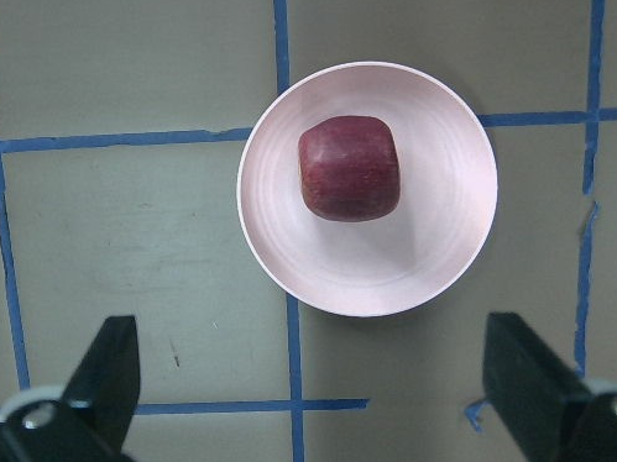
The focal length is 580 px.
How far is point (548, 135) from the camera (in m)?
0.454
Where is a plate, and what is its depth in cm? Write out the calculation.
Pixel: (388, 264)
Endpoints: (238, 189), (496, 189)
Apparent size = 496 − 238 = 258 px
Physical size ≈ 19.5 cm
Distance from the camera = focal length × physical size ÷ apparent size = 580 × 19.5 ÷ 258 = 43.8 cm
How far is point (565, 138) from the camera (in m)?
0.454
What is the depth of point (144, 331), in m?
0.497
